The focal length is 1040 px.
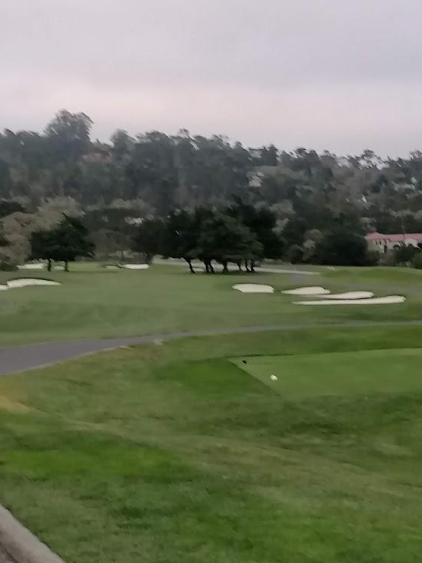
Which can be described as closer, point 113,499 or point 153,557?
point 153,557

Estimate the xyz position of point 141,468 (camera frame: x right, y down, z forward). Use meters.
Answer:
(-0.68, 1.81, 10.06)

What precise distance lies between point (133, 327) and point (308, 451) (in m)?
20.7

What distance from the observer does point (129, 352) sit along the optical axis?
2612cm

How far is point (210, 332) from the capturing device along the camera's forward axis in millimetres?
32894

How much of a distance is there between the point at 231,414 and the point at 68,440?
7350 mm

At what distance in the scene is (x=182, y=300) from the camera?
47.0 metres

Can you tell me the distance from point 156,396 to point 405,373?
5.65 m

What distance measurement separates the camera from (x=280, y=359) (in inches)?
1007

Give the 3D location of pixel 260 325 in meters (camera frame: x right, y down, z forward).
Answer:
(1.79, 1.59, 37.59)

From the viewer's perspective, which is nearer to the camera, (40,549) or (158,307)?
(40,549)

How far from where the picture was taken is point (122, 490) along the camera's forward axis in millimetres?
9117

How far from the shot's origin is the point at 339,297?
52.8m

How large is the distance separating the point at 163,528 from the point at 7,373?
571 inches

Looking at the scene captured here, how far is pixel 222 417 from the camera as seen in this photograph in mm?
18590

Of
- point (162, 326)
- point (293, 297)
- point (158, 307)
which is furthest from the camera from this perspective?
point (293, 297)

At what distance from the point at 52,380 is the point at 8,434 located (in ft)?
30.5

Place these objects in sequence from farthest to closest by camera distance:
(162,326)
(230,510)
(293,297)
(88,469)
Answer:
(293,297) → (162,326) → (88,469) → (230,510)

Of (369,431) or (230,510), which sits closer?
(230,510)

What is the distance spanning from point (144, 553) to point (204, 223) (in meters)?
72.7

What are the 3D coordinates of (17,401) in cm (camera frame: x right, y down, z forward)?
(-339, 210, 1815)

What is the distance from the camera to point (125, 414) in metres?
18.6

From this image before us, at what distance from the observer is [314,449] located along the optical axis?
16607 mm
